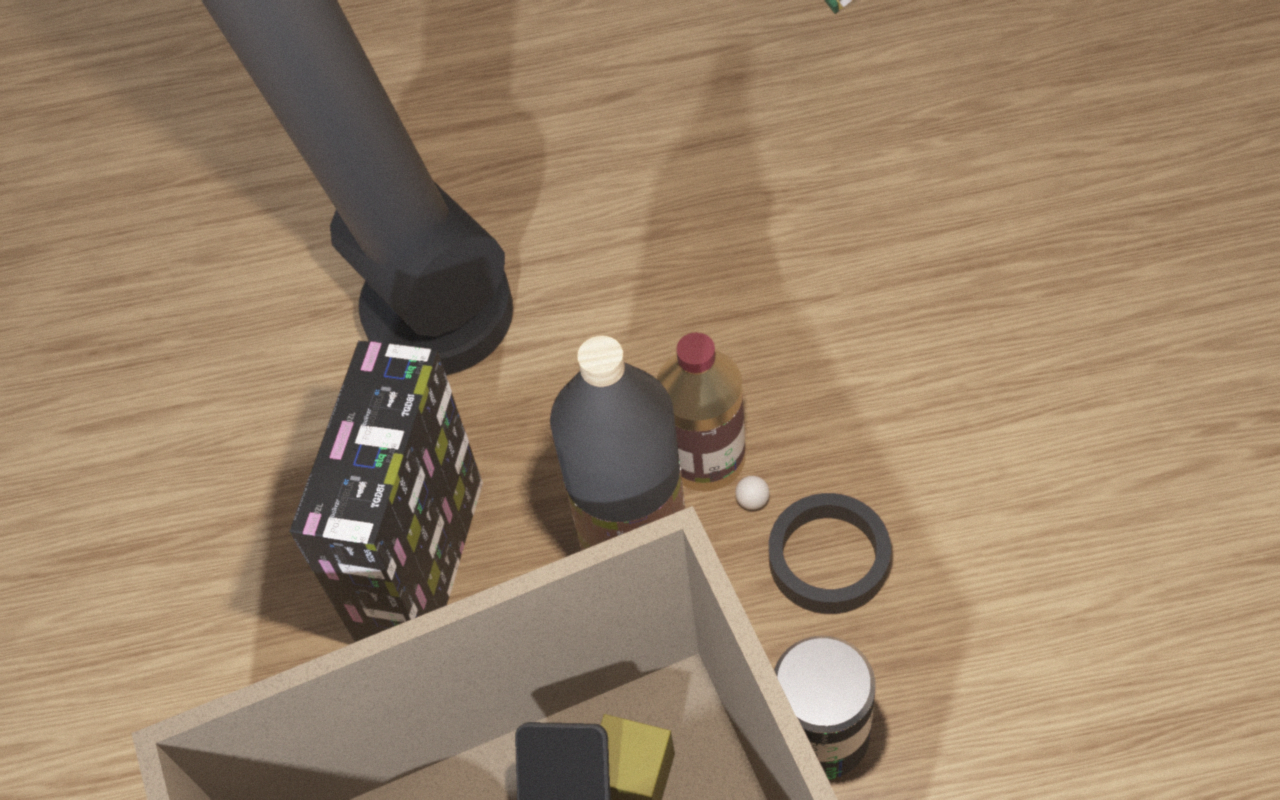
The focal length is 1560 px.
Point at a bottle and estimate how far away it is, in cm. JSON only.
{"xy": [615, 445], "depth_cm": 107.3}
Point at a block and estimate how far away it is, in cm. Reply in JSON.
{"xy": [638, 759], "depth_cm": 115.5}
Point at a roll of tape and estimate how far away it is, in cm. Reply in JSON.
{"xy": [837, 511], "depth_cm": 129.6}
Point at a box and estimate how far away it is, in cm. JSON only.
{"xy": [389, 491], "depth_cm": 111.7}
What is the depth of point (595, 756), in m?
1.121
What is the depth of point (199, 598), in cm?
131.8
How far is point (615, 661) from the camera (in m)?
1.200
